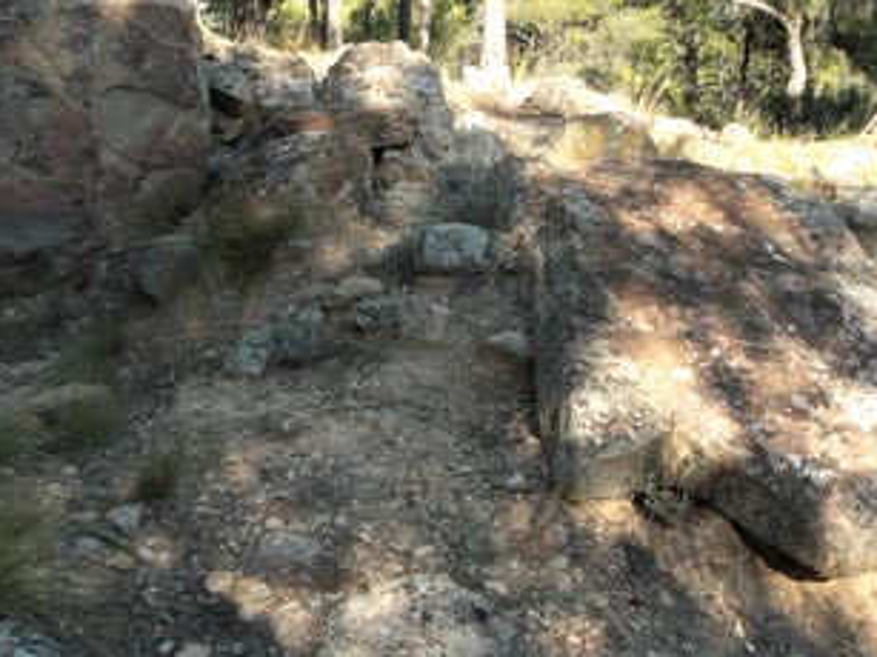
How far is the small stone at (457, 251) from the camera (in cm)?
467.2
